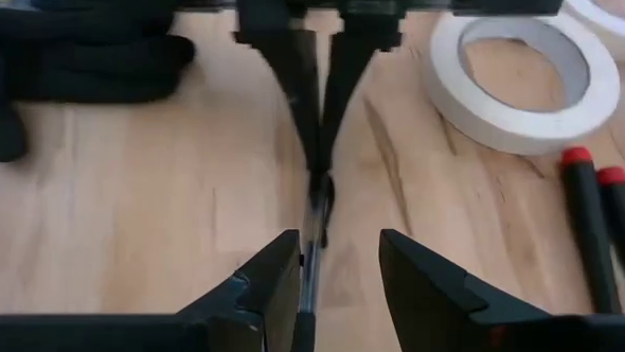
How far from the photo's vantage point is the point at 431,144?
204 mm

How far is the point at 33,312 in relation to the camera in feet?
0.529

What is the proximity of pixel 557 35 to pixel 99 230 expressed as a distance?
0.301m

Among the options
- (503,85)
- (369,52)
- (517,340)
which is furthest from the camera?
(503,85)

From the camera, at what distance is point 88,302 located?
0.536 feet

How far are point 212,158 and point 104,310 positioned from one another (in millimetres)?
93

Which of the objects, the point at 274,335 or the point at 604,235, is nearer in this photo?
the point at 274,335

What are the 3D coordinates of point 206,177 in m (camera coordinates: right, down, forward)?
(-0.060, 0.001, 0.193)

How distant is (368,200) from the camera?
18.8 cm

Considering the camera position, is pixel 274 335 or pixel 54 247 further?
pixel 54 247

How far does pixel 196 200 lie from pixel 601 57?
0.845 ft

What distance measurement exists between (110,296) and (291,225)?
9.5 centimetres

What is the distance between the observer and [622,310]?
16.0 cm

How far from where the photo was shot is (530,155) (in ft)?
0.657

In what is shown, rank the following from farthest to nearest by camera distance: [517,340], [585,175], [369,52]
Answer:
[585,175]
[369,52]
[517,340]

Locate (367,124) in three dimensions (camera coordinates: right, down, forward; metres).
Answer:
(0.033, -0.031, 0.210)

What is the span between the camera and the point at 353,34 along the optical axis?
0.516 feet

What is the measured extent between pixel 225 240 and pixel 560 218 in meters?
0.182

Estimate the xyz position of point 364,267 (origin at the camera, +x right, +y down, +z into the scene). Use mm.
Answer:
(26, 46, 172)

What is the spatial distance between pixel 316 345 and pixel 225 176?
100 millimetres

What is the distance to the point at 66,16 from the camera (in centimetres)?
19.5

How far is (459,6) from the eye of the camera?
140 mm

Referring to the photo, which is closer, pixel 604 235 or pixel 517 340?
pixel 517 340
